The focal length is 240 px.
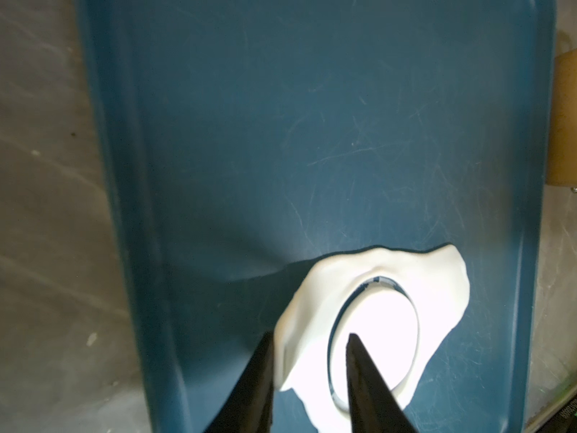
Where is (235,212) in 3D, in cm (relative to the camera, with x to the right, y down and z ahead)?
(-2.2, -0.2, 10.3)

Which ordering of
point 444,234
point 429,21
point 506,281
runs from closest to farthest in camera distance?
point 429,21, point 444,234, point 506,281

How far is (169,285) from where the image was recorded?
9.7 centimetres

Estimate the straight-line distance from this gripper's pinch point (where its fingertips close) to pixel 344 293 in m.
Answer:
0.037

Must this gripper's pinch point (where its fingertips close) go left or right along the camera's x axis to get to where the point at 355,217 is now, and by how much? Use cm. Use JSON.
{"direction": "right", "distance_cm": 2.7}

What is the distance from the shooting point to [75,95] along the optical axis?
0.083 m

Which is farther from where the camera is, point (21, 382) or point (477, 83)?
point (477, 83)

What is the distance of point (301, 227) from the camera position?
0.113m

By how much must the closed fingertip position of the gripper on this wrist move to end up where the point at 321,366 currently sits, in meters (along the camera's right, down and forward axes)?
(0.009, 0.023, 0.027)

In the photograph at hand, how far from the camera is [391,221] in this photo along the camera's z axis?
0.131 m

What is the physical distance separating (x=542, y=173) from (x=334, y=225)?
0.188m

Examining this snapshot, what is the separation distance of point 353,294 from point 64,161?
12.9 cm

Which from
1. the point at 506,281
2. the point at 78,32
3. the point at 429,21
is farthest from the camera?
the point at 506,281

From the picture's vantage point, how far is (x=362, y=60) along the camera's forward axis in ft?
0.370

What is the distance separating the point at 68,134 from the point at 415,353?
0.640ft

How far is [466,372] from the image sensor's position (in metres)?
0.176

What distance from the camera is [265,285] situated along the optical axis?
11.1cm

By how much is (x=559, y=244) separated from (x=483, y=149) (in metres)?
0.176

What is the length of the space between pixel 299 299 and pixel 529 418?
0.331 m

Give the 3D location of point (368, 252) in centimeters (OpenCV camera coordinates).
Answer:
(4.3, 1.8, 12.7)

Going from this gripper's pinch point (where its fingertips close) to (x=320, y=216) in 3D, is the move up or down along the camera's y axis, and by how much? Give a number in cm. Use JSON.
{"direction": "up", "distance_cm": 4.8}

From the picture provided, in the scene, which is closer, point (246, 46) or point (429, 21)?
point (246, 46)

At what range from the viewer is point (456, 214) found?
0.150 metres

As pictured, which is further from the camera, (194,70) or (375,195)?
(375,195)

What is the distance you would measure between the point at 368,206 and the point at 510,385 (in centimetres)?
23.4

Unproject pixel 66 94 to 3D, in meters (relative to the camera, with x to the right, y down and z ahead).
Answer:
(-0.071, -0.037, 0.082)

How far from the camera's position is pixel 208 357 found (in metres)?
0.107
